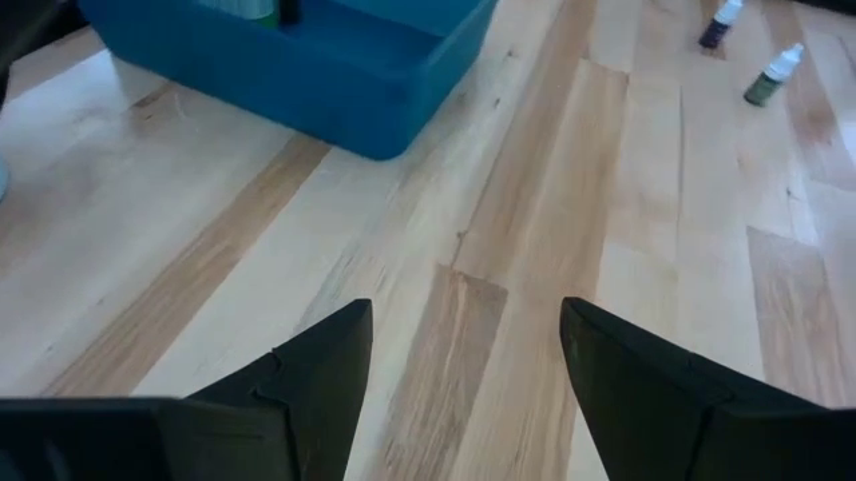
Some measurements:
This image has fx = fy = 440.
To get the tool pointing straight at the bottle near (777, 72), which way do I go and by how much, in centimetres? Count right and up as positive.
[27.2, 6.8]
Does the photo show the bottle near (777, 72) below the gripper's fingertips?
no
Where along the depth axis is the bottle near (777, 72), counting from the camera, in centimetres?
35.0
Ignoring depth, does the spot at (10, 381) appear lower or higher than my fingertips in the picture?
lower
